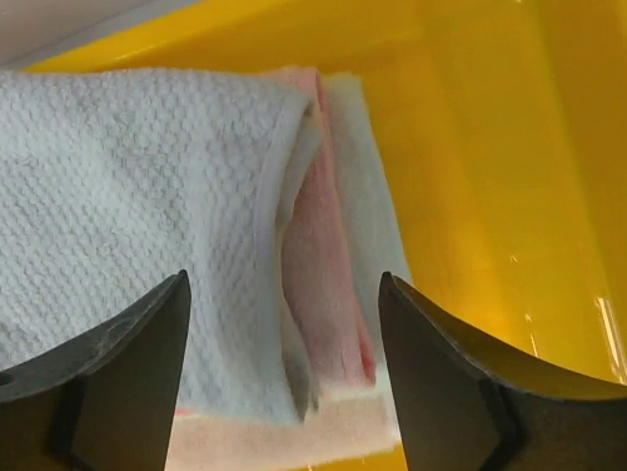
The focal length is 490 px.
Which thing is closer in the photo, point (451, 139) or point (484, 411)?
point (484, 411)

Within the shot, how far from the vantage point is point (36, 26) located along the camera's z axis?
245 mm

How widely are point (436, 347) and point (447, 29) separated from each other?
0.513ft

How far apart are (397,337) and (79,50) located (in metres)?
0.157

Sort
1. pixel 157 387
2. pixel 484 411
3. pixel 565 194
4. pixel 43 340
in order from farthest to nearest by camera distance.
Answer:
pixel 565 194 > pixel 43 340 > pixel 157 387 > pixel 484 411

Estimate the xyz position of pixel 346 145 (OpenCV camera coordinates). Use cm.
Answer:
(1.2, -3.3, 18.0)

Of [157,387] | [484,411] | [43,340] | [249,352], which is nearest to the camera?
[484,411]

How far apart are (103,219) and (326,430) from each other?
0.391 ft

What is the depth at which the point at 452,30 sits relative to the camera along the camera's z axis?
0.204 m

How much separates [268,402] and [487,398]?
0.318 feet

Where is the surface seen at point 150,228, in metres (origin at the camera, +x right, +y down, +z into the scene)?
(-0.055, -0.002, 0.163)

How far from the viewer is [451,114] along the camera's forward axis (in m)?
0.211

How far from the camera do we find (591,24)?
6.44 inches

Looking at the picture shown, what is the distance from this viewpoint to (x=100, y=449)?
0.080 metres

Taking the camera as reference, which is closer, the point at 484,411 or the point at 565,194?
the point at 484,411

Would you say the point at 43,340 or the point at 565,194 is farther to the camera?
the point at 565,194

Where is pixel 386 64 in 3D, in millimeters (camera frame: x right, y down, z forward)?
(32, -75, 214)

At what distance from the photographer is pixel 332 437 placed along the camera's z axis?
0.201 metres

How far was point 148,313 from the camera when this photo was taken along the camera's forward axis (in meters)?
0.109

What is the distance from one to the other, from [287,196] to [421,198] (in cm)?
7.9

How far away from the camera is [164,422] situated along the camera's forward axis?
0.119 metres

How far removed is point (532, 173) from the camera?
8.12 inches

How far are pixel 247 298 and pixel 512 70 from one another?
0.478 ft
